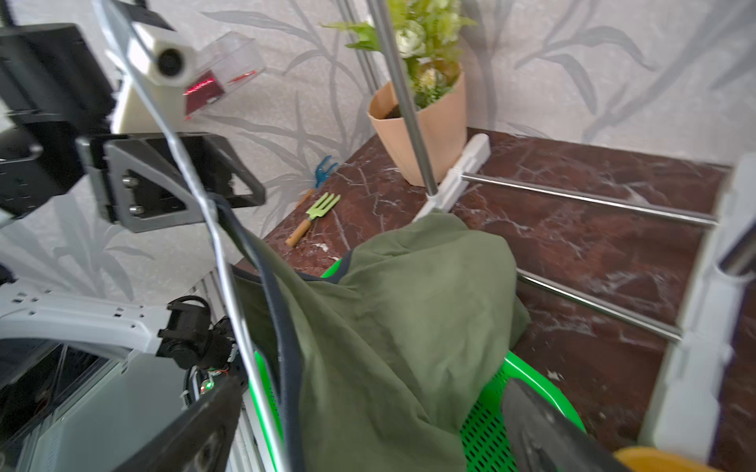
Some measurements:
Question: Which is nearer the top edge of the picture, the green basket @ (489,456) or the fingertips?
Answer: The fingertips.

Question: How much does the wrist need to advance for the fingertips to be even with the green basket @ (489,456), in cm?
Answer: About 10.8 centimetres.

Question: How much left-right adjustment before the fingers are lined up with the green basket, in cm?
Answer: Right by 13.8 centimetres.

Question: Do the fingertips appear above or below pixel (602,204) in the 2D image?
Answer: Below.

